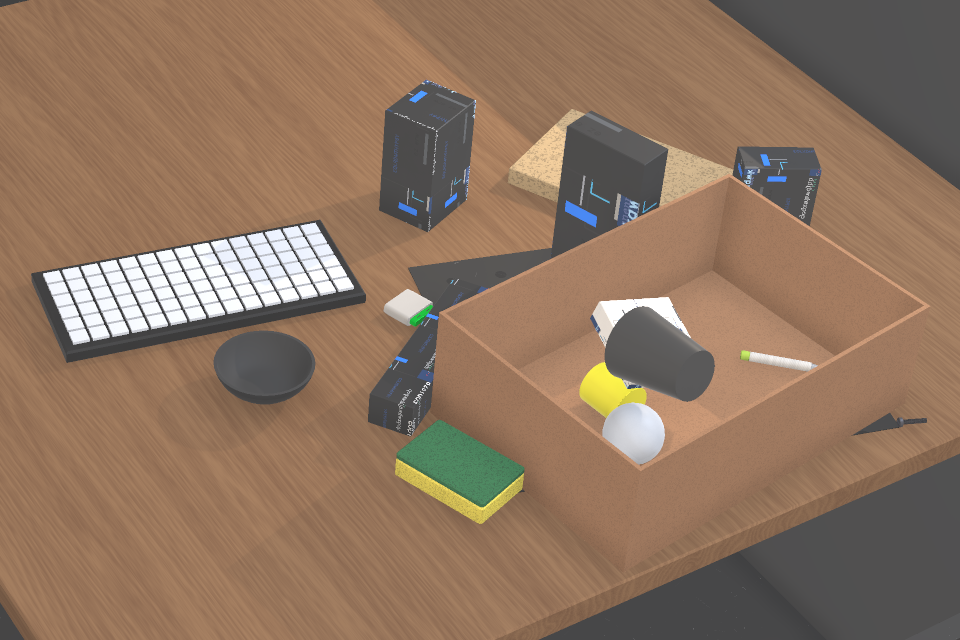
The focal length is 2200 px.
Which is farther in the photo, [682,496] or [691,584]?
[691,584]

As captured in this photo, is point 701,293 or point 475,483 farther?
point 701,293

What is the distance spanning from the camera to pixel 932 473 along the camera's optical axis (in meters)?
2.601

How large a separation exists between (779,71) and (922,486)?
1.715 ft

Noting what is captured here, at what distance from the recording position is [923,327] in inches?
81.06

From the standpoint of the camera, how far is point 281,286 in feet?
7.082

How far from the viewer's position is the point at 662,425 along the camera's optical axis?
199.8 centimetres

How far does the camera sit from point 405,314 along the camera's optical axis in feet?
7.046

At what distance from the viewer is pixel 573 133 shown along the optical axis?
6.981ft

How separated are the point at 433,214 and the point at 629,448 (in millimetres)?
408

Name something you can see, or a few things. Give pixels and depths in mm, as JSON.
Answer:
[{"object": "cylinder", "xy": [608, 391], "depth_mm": 2037}, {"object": "box", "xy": [426, 155], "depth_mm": 2220}]

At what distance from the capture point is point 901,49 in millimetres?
2426

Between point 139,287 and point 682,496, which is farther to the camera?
point 139,287

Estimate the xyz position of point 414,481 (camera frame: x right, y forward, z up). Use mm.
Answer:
(-59, 1969, -145)

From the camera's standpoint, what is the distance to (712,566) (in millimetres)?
2979

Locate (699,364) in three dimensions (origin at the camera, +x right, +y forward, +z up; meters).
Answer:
(0.194, 1.939, -0.039)

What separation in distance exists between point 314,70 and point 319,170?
0.647 feet

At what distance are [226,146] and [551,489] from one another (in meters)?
0.635
